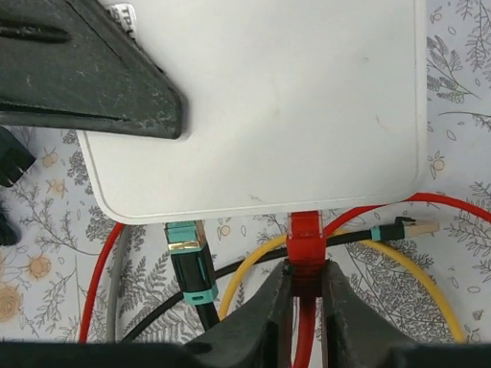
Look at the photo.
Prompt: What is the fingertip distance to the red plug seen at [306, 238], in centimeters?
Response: About 1.8 centimeters.

